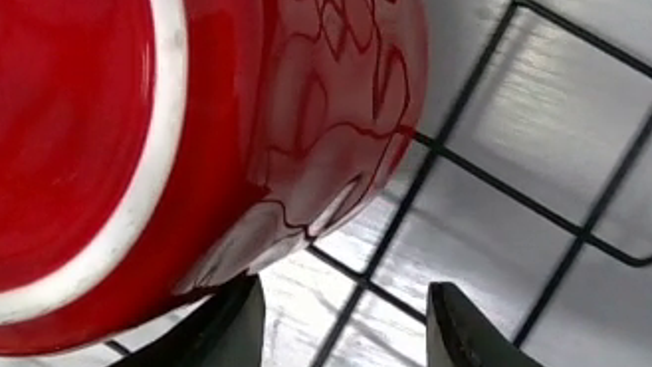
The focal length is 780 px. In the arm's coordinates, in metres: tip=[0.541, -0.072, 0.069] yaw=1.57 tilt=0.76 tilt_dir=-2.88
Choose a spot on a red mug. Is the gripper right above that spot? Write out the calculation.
Red mug: at (0, 20)
Spot straight below the gripper: (392, 249)
Gap right in the image ~ -0.028 m
Gap up in the image ~ 0.048 m
Image right, in the arm's axes = (cos(yaw), sin(yaw)) = (cos(1.57), sin(1.57)) = (0.001, 1.000)
Image up, in the arm's axes = (-sin(yaw), cos(yaw)) = (-1.000, 0.001)
Move = gap right * image right + gap up * image up = -0.028 * (0.001, 1.000) + 0.048 * (-1.000, 0.001) = (-0.048, -0.028) m
Target = tip + move = (0.541, -0.072) + (-0.048, -0.028) = (0.493, -0.100) m
Distance to move = sqrt((-0.048)**2 + (-0.028)**2) = 0.056 m
Lined up (within 0.02 m)? 0.056 >= 0.02, so no
